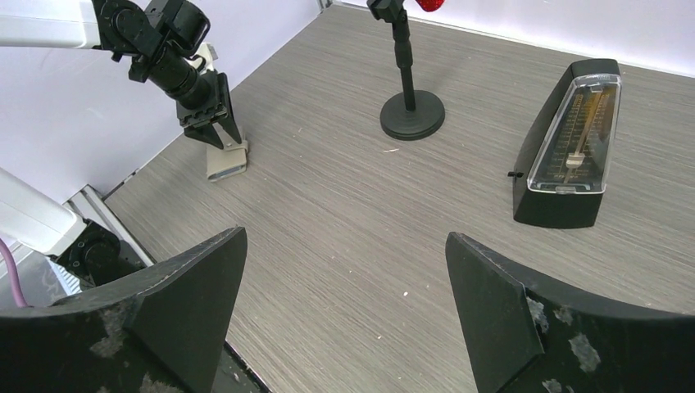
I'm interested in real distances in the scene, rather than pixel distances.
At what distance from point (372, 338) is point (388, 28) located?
0.65 metres

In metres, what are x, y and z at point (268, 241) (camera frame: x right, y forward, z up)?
(-0.123, 0.539, -0.067)

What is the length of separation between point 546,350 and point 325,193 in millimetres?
497

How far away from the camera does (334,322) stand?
446 millimetres

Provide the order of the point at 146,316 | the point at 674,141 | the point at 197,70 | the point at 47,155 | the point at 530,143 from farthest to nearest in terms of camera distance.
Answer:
the point at 47,155, the point at 197,70, the point at 674,141, the point at 530,143, the point at 146,316

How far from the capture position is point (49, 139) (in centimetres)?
63.3

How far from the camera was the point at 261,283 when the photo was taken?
0.50 m

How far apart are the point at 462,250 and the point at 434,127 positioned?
1.561ft

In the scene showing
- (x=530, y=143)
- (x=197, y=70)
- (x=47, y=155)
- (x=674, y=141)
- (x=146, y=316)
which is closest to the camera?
(x=146, y=316)

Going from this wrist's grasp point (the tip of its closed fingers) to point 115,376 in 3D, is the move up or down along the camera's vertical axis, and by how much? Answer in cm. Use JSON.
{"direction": "down", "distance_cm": 1.8}

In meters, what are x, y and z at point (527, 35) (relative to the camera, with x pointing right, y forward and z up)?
(0.334, 0.659, 0.305)

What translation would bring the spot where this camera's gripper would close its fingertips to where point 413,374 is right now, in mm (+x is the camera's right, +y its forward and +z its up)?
(74, 243, -180)

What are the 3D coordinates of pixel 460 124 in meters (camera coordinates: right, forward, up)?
(0.180, 0.576, 0.121)

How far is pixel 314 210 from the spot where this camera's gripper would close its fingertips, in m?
0.41

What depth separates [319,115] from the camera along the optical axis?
670 mm

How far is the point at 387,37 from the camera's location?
75.9 centimetres

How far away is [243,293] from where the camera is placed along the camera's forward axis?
0.50 meters

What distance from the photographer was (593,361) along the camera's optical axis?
0.197 ft

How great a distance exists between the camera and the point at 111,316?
6.7 cm

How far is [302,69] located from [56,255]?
1.805ft

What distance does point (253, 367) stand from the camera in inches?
17.33

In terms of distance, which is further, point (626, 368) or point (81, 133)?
point (81, 133)

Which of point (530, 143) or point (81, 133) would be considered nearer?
point (530, 143)

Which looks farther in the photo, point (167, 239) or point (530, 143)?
point (167, 239)

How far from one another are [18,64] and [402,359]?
0.73 meters

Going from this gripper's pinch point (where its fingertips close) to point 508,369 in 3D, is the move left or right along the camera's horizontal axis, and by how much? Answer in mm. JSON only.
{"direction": "right", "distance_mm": 44}

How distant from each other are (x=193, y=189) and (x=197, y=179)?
22 millimetres
